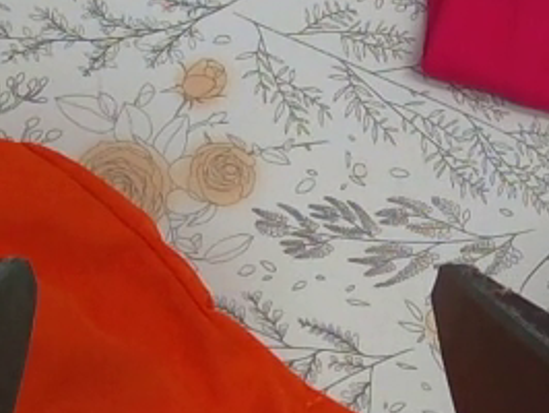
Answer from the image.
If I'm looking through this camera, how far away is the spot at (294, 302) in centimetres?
32 centimetres
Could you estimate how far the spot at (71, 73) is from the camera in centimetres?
32 centimetres
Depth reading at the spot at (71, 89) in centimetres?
32 centimetres
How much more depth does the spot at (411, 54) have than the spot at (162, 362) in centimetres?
7 centimetres
